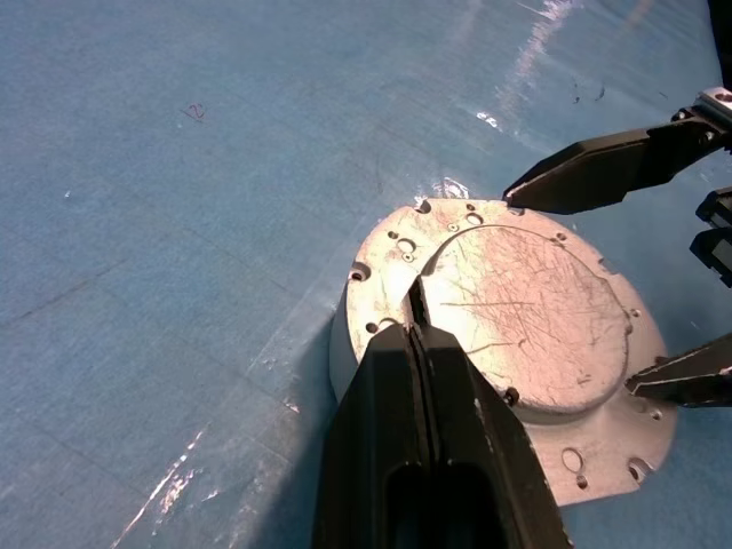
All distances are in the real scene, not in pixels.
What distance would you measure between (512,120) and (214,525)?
0.828 feet

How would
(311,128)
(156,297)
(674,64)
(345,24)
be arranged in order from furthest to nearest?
1. (674,64)
2. (345,24)
3. (311,128)
4. (156,297)

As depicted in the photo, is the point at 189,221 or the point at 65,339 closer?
the point at 65,339

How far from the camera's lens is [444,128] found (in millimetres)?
239

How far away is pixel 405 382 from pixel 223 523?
0.07 meters

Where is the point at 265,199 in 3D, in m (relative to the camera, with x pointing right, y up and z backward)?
(-0.039, 0.031, -0.173)

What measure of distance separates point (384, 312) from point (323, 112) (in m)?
0.14

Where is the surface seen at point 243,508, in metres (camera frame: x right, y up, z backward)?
(-0.033, -0.060, -0.117)

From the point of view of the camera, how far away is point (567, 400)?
106 millimetres

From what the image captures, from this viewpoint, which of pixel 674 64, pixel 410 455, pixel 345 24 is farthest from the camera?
pixel 674 64

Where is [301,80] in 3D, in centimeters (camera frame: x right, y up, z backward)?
(-3.3, 9.9, -22.3)

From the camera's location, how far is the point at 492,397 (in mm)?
73

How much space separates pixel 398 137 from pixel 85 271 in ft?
0.49

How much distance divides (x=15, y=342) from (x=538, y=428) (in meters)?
0.14

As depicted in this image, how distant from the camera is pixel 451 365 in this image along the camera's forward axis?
7.8cm

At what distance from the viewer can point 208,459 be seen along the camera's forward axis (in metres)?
0.12

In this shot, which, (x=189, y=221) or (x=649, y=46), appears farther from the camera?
(x=649, y=46)

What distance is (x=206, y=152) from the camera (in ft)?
0.58

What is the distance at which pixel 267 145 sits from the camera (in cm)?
18.9

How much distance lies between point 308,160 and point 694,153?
0.15m

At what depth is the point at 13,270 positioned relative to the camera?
0.13m

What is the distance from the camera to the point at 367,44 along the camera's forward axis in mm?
262
